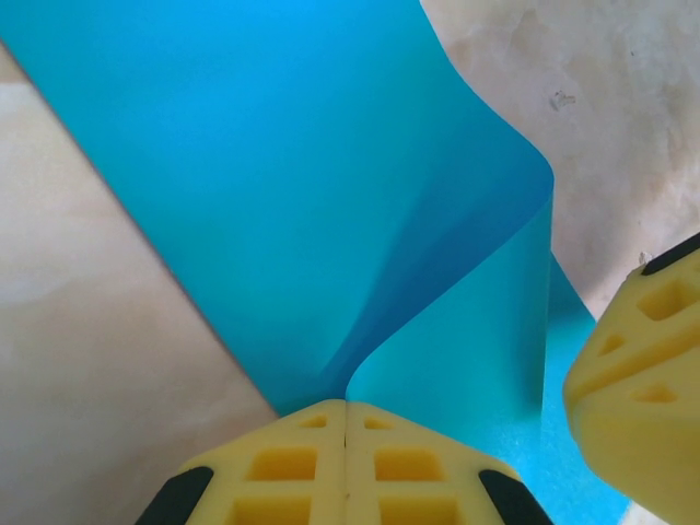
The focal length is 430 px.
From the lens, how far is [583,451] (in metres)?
0.077

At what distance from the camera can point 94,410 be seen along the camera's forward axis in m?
0.074

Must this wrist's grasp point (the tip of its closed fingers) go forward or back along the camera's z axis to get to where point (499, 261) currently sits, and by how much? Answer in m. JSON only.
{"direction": "forward", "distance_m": 0.026}

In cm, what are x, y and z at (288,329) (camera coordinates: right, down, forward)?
(-1.1, 1.3, 9.0)

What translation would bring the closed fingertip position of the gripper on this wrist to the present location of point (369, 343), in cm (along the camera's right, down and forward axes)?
(0.5, -1.6, 0.6)

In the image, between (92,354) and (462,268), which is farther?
(462,268)

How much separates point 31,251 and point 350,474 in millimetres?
63

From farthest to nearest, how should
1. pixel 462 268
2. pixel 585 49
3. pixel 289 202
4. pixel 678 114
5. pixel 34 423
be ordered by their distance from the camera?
pixel 678 114
pixel 585 49
pixel 462 268
pixel 289 202
pixel 34 423

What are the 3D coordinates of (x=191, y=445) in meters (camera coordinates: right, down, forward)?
(-0.029, 0.034, 0.081)

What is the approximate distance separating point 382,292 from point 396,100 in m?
0.049

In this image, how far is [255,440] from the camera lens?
0.072 meters

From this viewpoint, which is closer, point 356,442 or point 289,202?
point 356,442

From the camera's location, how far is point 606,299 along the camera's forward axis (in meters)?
0.150

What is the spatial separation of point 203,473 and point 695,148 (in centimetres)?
23.4

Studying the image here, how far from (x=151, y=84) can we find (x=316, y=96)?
0.114 ft

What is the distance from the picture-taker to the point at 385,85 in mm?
107

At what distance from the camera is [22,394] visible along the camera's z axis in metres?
0.069

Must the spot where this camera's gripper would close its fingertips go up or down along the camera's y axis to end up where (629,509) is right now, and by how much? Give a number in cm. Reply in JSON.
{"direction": "down", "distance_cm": 4.8}

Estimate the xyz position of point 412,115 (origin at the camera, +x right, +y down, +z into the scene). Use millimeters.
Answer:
(18, -39, 111)

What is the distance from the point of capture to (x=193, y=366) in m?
0.082

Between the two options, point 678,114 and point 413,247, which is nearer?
point 413,247

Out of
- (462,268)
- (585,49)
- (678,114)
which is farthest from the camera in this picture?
(678,114)

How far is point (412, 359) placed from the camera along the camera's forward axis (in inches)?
4.09

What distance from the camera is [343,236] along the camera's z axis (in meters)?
0.098

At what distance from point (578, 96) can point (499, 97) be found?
0.041 meters

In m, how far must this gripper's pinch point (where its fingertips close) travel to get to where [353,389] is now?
0.007
